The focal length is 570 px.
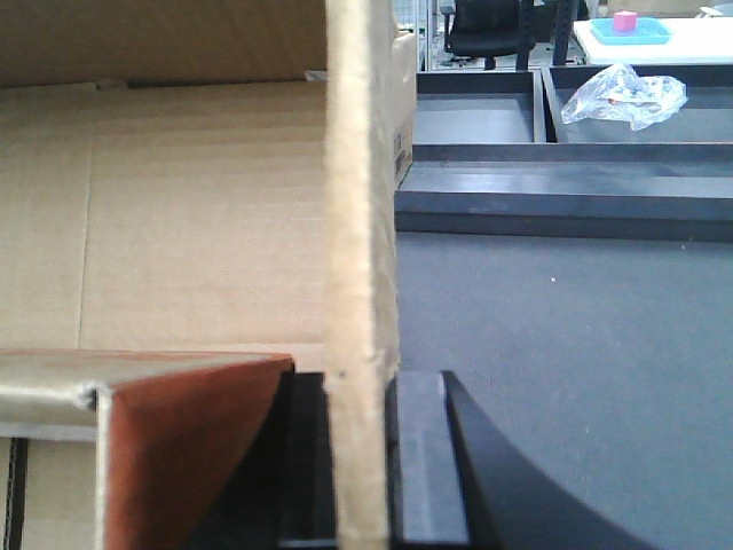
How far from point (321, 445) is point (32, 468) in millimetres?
250

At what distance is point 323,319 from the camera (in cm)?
28.0

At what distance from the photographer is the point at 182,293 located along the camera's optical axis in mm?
285

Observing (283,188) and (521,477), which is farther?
(283,188)

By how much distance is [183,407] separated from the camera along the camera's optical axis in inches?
4.35

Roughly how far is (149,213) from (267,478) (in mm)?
238

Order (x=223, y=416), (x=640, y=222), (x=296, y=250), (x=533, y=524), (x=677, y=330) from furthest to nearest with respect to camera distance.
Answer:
(x=640, y=222)
(x=677, y=330)
(x=296, y=250)
(x=223, y=416)
(x=533, y=524)

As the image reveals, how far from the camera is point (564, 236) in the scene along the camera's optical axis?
811mm

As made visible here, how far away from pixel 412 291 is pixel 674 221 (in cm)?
36.9

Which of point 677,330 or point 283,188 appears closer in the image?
point 283,188

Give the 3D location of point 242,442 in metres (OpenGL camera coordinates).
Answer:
(-0.028, -0.044, -0.134)

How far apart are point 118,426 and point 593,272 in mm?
762

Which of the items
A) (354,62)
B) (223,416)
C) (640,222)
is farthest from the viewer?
(640,222)

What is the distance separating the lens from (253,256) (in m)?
0.286

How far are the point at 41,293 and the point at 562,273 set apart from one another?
646 millimetres

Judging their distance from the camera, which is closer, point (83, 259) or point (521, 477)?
point (521, 477)

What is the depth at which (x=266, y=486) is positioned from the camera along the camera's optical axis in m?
0.080

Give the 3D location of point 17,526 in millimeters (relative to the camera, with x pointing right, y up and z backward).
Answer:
(-159, -125, -266)

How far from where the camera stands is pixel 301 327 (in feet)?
0.913

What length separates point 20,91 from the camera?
12.76 inches

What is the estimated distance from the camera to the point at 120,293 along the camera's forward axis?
0.291 m

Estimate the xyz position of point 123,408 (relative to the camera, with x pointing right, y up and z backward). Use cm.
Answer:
(-3.8, -2.4, -9.2)

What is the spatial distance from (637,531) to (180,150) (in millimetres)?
474
